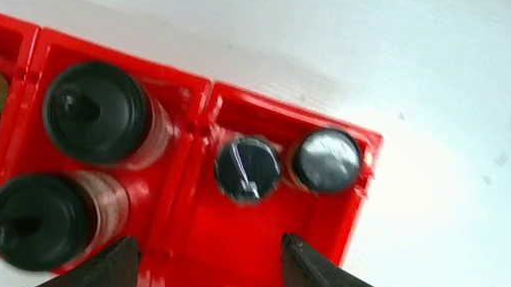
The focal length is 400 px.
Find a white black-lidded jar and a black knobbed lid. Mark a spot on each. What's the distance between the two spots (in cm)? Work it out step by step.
White black-lidded jar: pixel (324, 163), depth ~ 24.0 cm
Black knobbed lid: pixel (96, 107), depth ~ 23.5 cm
Gap across the image ~ 13.9 cm
Depth gap = 24.0 - 23.5 = 0.5 cm
Distance = sqrt(gap across the image**2 + depth gap**2) = sqrt(13.9**2 + 0.5**2) = 13.9 cm
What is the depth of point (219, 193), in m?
0.345
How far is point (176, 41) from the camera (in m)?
0.345
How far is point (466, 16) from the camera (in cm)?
34.0
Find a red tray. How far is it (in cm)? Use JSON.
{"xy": [211, 249], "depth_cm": 34.8}
